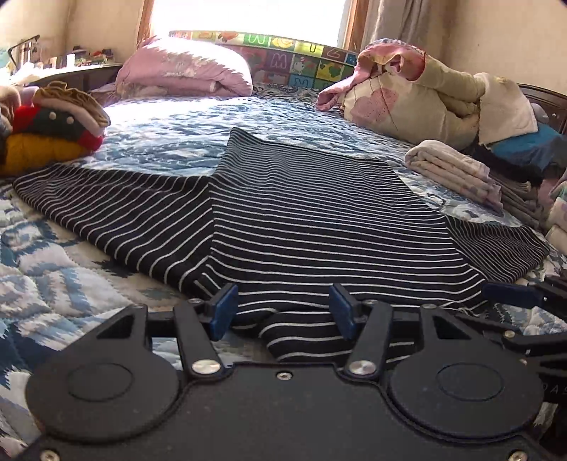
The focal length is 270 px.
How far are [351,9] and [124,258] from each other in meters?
2.05

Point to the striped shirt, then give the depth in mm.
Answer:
(319, 220), 250 mm

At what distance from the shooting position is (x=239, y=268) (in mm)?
177

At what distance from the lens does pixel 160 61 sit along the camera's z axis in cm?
92.4

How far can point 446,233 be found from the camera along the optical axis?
0.28m

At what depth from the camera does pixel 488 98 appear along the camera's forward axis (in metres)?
0.74

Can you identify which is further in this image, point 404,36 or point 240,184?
point 404,36

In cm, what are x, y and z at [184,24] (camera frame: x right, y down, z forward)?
(-68.1, -138.2, 129.3)

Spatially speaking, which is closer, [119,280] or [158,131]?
[119,280]

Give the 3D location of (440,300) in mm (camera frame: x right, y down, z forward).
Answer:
(123, 57, 178)

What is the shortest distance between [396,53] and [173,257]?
36.51 inches

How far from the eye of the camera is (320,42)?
1.53m

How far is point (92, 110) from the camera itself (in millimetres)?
324

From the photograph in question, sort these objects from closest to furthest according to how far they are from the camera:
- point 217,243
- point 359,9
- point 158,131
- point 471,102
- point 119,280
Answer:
point 119,280 < point 217,243 < point 158,131 < point 471,102 < point 359,9

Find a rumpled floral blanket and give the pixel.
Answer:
(400, 95)

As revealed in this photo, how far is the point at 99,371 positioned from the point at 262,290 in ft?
0.39

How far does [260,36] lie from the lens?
1365 millimetres

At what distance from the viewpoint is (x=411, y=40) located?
1355mm

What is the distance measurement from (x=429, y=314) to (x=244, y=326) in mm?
99
